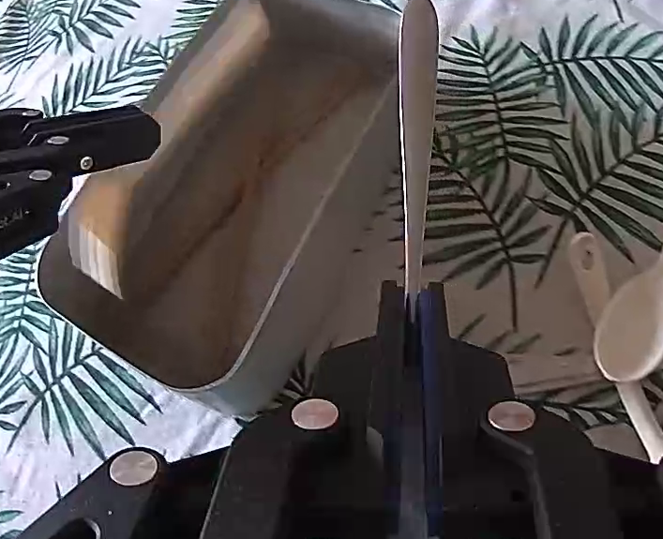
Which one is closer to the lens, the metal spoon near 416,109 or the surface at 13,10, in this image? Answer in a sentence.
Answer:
Of the metal spoon near 416,109 and the surface at 13,10, the shallower in depth is the metal spoon near 416,109.
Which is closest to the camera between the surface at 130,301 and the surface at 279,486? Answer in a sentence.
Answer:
Between the surface at 130,301 and the surface at 279,486, the lens is nearest to the surface at 279,486.
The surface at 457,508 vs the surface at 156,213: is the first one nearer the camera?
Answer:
yes
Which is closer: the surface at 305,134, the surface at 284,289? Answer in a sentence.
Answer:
Measured from the camera, the closer of the surface at 305,134 and the surface at 284,289 is the surface at 284,289.
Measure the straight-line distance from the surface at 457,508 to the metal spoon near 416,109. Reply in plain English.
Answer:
Straight-line distance, the surface at 457,508 to the metal spoon near 416,109: 10.0 cm.
